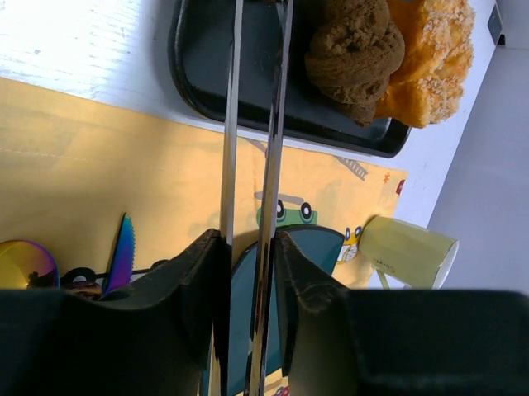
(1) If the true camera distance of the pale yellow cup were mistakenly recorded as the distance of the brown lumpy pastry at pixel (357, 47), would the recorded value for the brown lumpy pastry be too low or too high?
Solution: Too high
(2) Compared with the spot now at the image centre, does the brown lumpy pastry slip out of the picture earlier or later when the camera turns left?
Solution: Earlier
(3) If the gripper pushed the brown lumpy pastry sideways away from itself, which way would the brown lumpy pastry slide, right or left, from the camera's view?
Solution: Right
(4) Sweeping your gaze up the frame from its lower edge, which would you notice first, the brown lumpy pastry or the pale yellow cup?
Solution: The pale yellow cup
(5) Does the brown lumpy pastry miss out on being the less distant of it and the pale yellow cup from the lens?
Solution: No
